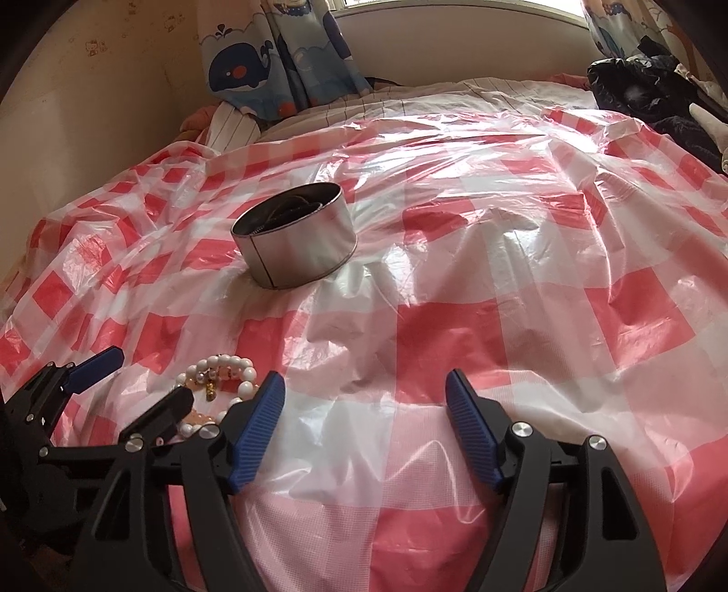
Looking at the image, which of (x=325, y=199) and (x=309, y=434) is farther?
(x=325, y=199)

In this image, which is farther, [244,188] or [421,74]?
[421,74]

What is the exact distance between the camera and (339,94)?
755mm

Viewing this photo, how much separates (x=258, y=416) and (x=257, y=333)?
92 mm

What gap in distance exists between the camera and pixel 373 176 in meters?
0.306

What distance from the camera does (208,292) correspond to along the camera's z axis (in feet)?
0.684

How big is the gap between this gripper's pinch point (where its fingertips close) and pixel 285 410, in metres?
0.045

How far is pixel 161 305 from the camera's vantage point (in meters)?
0.204

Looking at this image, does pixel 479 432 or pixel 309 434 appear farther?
pixel 309 434

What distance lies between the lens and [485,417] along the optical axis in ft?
0.269

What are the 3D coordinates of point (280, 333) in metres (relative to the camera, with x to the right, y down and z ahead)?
(-0.053, 0.017, 0.167)

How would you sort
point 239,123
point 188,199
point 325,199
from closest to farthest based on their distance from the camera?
1. point 325,199
2. point 188,199
3. point 239,123

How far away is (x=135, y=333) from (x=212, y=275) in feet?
0.316

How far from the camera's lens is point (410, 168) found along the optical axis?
295 mm

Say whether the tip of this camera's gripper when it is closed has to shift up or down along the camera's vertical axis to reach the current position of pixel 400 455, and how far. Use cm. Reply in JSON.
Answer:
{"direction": "down", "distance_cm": 2.3}

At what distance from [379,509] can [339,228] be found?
0.181 m

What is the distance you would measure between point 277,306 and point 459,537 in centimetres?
17.1

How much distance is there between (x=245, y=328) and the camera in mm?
179

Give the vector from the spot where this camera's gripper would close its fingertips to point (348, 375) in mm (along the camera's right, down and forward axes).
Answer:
(-10, -2, 8)

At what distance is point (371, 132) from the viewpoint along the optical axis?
1.514ft

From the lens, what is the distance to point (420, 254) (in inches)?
6.95

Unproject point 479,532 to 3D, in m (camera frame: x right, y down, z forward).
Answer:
(0.039, 0.077, 0.066)

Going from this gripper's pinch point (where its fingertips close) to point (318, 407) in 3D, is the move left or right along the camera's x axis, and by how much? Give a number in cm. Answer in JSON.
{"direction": "left", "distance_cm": 2.4}

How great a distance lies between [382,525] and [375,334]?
0.095 metres

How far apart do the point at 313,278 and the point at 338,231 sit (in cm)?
4.0

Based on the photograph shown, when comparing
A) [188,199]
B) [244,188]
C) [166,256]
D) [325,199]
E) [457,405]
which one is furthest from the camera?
[188,199]

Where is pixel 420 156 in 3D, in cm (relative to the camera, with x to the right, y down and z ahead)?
(7.1, -19.3, 32.2)
